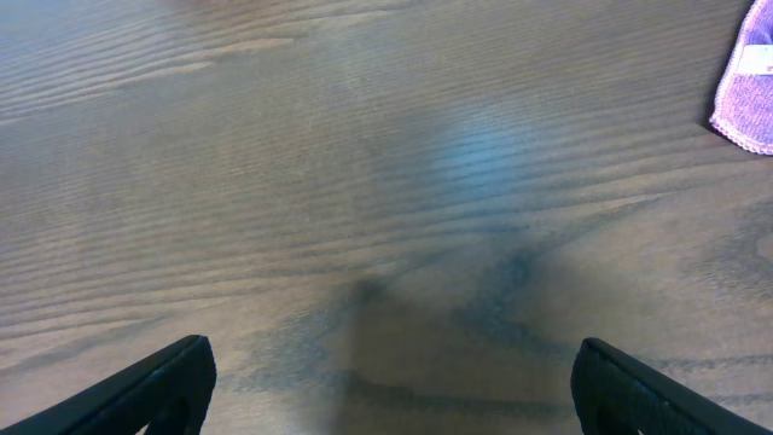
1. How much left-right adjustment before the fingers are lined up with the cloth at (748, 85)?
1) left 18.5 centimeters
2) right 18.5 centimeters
2
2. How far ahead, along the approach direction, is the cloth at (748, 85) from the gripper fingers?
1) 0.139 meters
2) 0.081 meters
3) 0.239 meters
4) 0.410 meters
1
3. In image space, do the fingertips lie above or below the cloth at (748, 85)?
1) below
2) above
1
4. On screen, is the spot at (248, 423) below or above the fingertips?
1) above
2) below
2
